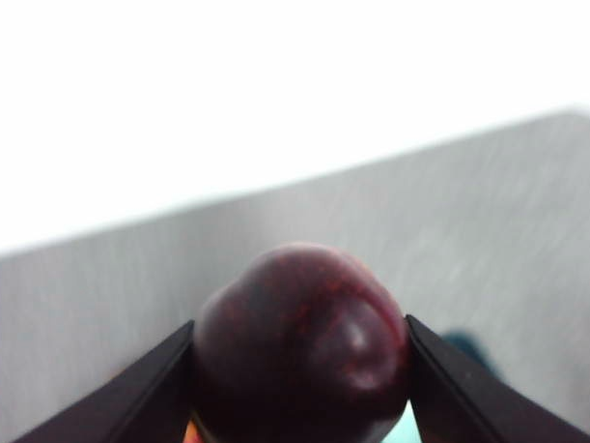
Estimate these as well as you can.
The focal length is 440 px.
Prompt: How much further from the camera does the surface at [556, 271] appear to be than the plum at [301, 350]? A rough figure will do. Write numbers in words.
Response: Six hundred one millimetres.

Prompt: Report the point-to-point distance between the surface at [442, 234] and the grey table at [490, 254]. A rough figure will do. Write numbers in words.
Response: Seventy-nine millimetres.

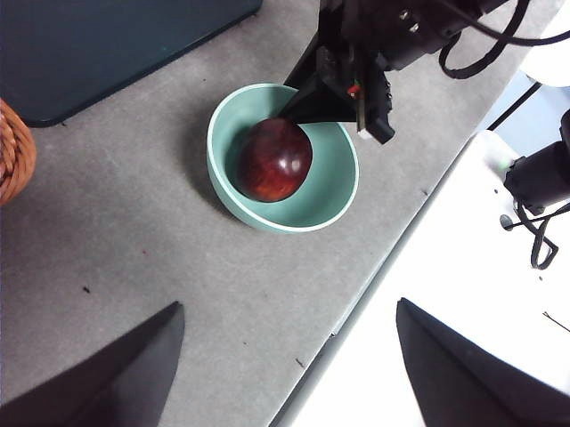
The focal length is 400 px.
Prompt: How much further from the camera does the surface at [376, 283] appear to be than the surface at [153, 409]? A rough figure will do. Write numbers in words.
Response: Two hundred fifty-seven millimetres.

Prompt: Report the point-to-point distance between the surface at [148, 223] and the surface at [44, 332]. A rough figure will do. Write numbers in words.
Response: Ninety-two millimetres.

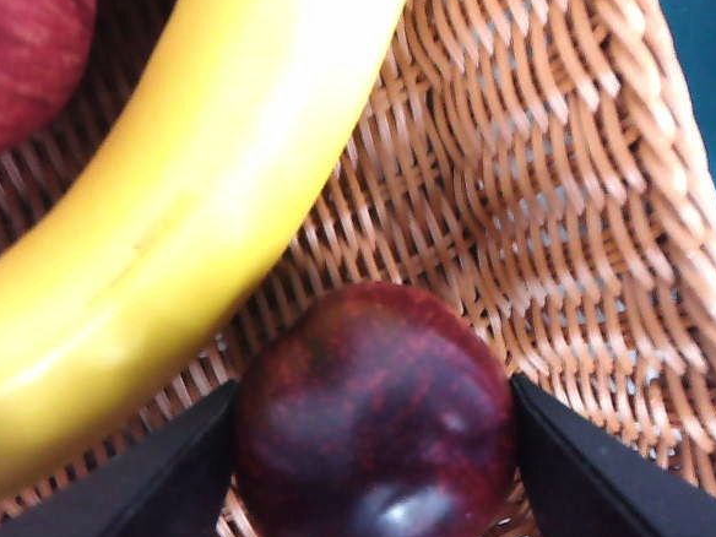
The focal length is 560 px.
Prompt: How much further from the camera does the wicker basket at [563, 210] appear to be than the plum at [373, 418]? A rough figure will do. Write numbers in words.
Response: Thirty millimetres.

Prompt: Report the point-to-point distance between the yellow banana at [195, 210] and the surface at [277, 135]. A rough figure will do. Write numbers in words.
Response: Twenty millimetres.

